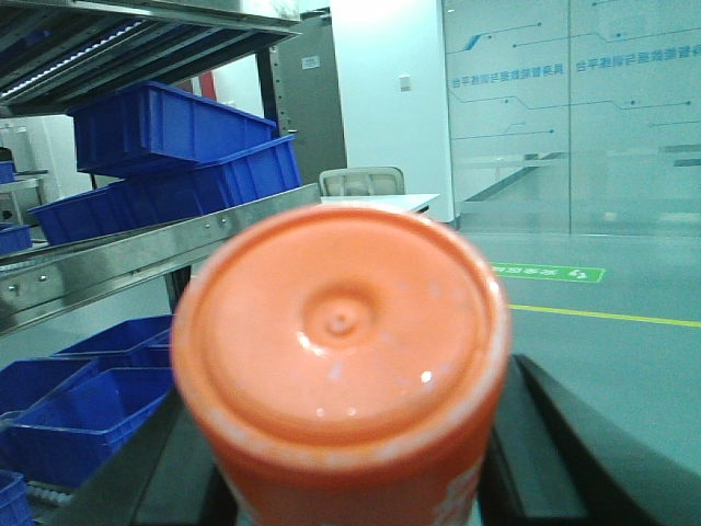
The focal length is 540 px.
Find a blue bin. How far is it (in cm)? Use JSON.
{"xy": [149, 128], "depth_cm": 128.5}
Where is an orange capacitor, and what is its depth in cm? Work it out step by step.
Position in the image: (342, 333)
Endpoints: (173, 365), (505, 365)
Size in pixels = 505 − 173 = 332 px
Physical size ≈ 4.8 cm
Depth = focal length × physical size ÷ size in pixels = 540 × 4.8 ÷ 332 = 7.8 cm
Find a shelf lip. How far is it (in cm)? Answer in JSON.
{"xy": [52, 282], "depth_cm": 87.9}
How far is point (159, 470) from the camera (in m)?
0.082
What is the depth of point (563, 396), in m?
0.092
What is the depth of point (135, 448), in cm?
8.8
